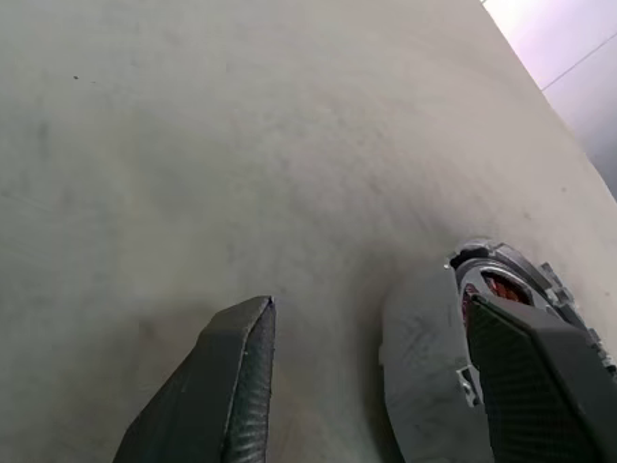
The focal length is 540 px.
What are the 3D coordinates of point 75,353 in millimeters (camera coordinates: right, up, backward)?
(-41, -21, -93)

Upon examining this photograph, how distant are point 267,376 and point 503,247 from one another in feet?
0.352

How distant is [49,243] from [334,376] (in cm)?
7.0

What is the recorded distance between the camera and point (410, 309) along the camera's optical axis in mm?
140

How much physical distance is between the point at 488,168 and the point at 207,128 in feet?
0.675

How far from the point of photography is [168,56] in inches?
6.35

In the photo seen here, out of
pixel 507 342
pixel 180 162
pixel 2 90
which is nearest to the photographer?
pixel 507 342

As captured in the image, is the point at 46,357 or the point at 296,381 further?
the point at 296,381

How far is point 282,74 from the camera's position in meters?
0.204

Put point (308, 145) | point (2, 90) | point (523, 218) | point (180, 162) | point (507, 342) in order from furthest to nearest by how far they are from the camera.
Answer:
point (523, 218)
point (308, 145)
point (180, 162)
point (2, 90)
point (507, 342)

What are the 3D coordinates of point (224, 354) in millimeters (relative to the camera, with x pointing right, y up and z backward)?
(-13, -19, -81)

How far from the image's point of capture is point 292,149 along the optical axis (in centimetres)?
17.8

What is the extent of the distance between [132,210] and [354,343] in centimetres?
6.6

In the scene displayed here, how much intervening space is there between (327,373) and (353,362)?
0.036 feet

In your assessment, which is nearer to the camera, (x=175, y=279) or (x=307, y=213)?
(x=175, y=279)

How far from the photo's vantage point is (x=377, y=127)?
0.776 ft

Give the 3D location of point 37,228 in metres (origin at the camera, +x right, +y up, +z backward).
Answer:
(-0.051, 0.001, -0.102)

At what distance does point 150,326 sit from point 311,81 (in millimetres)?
140

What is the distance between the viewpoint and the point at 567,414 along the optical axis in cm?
6.3

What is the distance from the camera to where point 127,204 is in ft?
0.393

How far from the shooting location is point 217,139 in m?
0.154

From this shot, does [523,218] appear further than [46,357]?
Yes

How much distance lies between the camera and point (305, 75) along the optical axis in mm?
216
